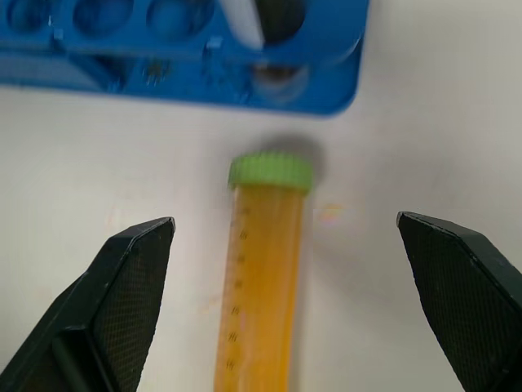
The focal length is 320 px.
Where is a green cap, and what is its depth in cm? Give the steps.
Location: (280, 169)
Edges: (230, 168), (312, 173)
Size in pixels = sqrt((312 - 230)^2 + (173 - 168)^2) = 82 px
Actual size ≈ 3.4 cm
Distance from the camera = focal length * actual size / size in pixels = 320 * 3.4 / 82 = 13.3 cm
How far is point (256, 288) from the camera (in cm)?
12.7
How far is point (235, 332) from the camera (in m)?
0.126
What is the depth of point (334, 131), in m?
0.153
